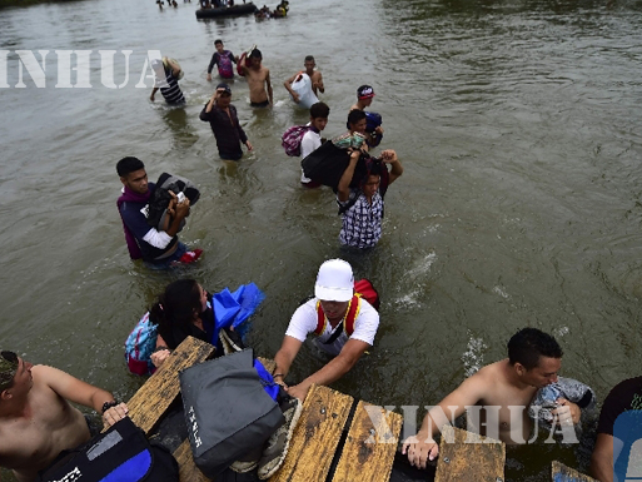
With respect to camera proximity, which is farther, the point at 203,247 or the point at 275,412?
the point at 203,247

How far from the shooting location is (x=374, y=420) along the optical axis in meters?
2.29

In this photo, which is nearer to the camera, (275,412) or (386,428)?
(275,412)

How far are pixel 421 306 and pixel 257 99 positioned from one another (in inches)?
305

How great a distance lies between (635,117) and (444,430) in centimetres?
962

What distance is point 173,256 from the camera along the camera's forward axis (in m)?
4.96

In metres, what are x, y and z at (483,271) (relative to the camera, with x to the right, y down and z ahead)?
(2.00, 0.37, 5.07)

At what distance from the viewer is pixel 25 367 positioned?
7.89 ft

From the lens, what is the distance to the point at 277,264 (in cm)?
532

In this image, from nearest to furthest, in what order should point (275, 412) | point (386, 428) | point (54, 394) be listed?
point (275, 412) < point (386, 428) < point (54, 394)

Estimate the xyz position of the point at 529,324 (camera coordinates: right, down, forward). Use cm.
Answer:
(217, 88, 432)

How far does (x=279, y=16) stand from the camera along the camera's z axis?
2851cm

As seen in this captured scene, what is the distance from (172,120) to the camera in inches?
410

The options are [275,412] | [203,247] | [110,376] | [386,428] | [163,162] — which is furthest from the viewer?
[163,162]

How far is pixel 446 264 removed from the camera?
5196 millimetres

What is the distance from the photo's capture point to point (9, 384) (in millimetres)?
2228

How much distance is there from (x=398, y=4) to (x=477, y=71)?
65.0ft

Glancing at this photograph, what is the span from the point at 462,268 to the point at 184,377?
3.95 meters

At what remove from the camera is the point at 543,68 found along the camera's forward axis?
12.4m

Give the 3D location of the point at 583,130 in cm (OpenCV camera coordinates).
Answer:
(529, -223, 846)

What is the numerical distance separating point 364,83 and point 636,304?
389 inches

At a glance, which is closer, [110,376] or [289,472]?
[289,472]

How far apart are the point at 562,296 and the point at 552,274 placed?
37cm
